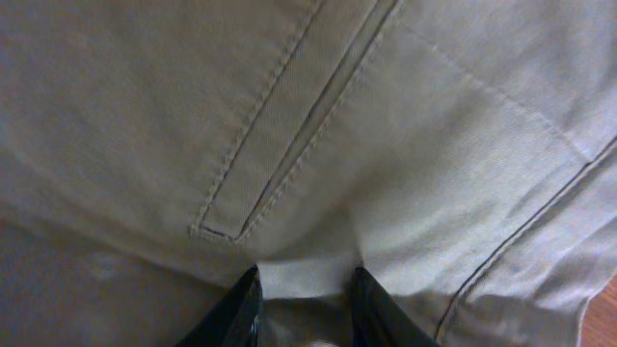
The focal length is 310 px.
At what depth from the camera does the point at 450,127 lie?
82mm

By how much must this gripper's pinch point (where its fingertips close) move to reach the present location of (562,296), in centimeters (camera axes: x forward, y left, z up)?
(0.4, -8.2, -0.5)

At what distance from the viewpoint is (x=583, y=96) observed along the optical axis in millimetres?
82

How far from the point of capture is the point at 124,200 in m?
0.084

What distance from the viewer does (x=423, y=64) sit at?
7.8cm

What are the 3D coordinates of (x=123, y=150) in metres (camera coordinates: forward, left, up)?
(0.082, 0.049, 0.006)

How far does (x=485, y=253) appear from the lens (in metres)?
0.094

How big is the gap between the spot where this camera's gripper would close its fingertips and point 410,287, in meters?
0.032

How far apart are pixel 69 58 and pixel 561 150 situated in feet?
0.427

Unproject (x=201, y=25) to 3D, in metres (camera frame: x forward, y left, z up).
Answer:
(0.074, 0.026, 0.036)

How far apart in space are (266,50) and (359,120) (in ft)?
0.095

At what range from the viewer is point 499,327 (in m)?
0.099

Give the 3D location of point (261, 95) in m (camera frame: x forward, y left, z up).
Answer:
(0.080, 0.012, 0.020)

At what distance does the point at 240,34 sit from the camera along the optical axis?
0.075 m

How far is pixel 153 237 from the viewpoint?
0.289 ft

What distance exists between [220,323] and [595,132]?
0.351ft

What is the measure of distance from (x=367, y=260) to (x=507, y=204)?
0.142ft

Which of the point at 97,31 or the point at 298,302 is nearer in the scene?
the point at 97,31

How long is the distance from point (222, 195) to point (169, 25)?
0.044 meters

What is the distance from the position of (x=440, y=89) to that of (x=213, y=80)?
0.058 m

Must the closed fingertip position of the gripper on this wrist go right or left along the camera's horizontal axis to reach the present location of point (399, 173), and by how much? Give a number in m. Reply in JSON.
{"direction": "right", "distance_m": 0.025}

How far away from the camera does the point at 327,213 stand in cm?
8.7
